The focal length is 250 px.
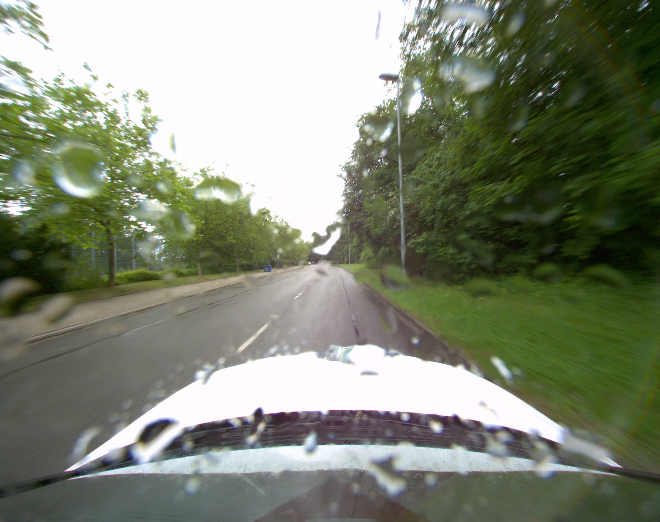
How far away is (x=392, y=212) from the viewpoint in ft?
37.3

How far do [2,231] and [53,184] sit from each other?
7.92 meters

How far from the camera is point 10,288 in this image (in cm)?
1072

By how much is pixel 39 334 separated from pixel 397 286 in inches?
432

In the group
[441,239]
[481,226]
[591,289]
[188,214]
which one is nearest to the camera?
[591,289]

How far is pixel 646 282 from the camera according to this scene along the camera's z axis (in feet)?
14.9

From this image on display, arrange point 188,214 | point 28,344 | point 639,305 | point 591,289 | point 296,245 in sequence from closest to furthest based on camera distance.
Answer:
point 639,305, point 591,289, point 28,344, point 188,214, point 296,245

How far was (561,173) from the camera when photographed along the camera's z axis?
209 inches

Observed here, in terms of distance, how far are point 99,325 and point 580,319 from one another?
10.8 metres

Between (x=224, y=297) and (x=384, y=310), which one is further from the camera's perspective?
(x=224, y=297)

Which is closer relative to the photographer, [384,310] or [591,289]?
[591,289]

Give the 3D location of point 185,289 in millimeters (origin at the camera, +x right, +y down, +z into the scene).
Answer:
(-9084, 1782, 15042)

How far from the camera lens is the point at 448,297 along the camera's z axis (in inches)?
274

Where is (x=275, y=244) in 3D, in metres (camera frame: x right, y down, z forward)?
(-12.34, -3.07, 51.67)

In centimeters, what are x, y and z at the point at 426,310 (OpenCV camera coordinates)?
(217, 120, 586)

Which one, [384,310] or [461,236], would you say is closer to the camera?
[384,310]

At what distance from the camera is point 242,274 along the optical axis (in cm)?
3152

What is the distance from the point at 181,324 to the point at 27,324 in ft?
14.4

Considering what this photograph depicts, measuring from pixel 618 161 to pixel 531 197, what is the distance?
2002 mm

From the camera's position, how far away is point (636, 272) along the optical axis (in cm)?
537

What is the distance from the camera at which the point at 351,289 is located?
1270cm

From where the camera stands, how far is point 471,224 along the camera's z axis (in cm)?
924

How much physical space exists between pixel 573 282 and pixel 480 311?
2358mm
